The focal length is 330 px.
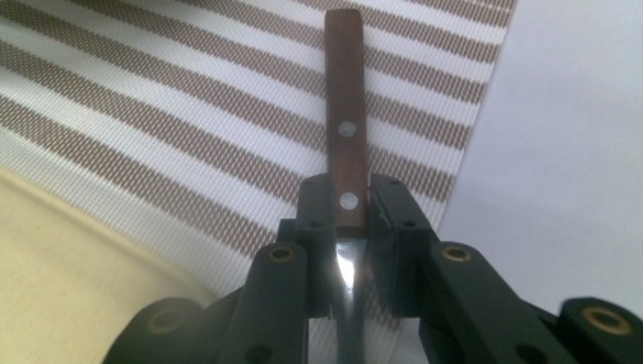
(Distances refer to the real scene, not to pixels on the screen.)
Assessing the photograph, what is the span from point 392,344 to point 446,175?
0.06 m

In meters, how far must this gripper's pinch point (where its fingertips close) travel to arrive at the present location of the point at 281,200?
0.02

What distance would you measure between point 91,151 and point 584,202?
0.593 feet

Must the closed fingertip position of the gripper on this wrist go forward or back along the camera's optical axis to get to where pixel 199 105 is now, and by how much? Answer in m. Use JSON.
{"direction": "forward", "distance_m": 0.021}

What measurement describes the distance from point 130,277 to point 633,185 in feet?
0.56

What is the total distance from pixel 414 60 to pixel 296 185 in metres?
0.07

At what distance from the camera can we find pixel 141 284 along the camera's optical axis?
103 millimetres

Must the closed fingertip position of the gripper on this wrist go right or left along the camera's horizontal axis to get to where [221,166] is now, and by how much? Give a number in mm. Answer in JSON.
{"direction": "left", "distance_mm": 46}

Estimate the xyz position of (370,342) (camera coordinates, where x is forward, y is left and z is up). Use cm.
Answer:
(9.1, -1.4, -4.5)

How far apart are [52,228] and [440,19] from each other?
0.17m

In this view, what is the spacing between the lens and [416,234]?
69 mm

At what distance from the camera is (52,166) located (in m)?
0.12

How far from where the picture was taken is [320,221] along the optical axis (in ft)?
0.24

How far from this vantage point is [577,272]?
0.10 meters

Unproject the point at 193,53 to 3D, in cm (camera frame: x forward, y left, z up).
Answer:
(14.4, 5.6, 5.6)

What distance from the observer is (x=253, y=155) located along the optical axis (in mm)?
123

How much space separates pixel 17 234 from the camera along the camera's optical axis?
111 millimetres

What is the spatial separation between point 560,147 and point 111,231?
16.2 centimetres

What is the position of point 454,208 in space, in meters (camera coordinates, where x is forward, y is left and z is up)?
(0.113, -0.046, -0.009)

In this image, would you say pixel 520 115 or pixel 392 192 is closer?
pixel 392 192

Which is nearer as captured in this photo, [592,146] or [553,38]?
[592,146]

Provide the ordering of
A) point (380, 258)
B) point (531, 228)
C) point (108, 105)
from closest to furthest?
point (380, 258) < point (531, 228) < point (108, 105)

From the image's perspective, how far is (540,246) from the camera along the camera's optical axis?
0.11 m

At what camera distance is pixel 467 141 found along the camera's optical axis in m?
0.12

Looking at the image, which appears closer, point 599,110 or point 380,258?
point 380,258

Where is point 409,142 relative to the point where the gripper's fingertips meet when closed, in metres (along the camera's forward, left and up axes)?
(0.011, -0.024, 0.021)

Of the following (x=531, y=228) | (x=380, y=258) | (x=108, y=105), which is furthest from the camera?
(x=108, y=105)
